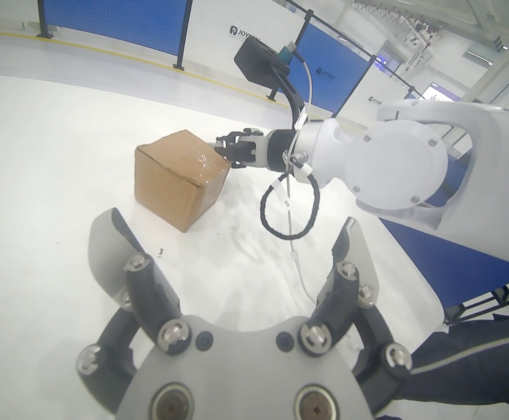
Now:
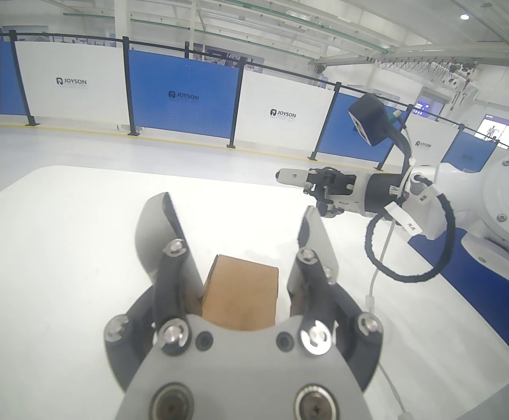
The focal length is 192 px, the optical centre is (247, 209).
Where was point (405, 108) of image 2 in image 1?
[368, 58]
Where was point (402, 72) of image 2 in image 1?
[371, 18]
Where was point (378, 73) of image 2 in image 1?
[348, 13]
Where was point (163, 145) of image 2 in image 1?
[86, 53]
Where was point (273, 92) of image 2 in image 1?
[235, 3]
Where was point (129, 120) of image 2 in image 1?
[38, 16]
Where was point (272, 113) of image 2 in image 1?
[233, 31]
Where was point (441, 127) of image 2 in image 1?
[394, 85]
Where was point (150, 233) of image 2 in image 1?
moved
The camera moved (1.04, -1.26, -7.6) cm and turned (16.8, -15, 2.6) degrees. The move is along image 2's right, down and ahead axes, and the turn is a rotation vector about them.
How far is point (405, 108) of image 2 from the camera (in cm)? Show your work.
In image 1: (368, 58)
Lens distortion: too large to triangulate
Depth by eye ~ 308.3 cm
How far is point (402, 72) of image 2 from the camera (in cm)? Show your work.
In image 1: (371, 18)
Lens distortion: too large to triangulate
Depth by eye ~ 452.2 cm
